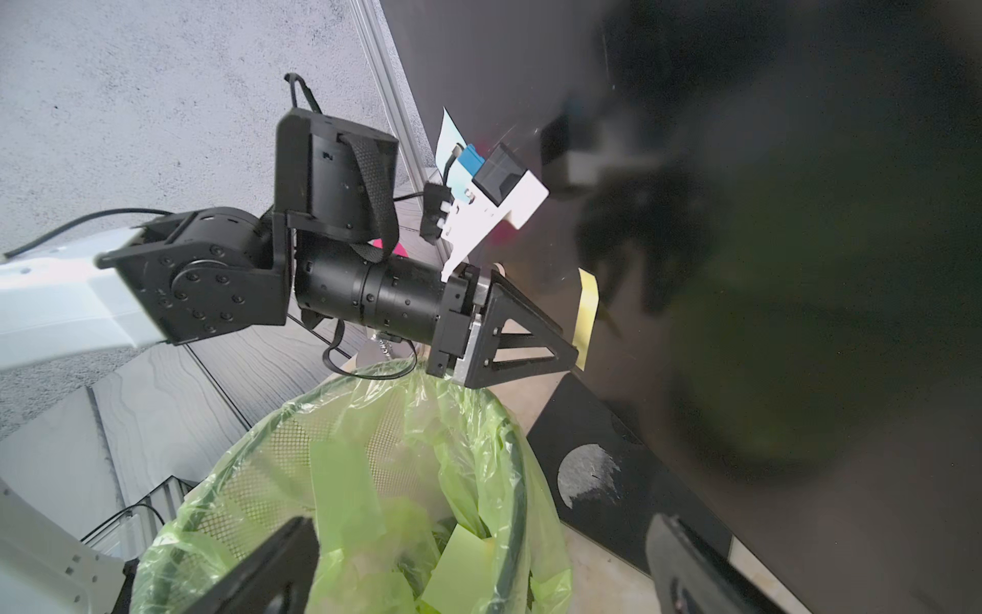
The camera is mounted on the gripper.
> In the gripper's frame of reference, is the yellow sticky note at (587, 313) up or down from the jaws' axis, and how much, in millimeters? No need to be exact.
down by 24
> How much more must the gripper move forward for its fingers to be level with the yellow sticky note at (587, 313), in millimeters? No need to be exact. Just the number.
172
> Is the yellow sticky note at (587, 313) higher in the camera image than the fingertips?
yes
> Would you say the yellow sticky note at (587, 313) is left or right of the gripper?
right
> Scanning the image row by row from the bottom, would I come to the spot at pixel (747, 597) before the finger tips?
yes
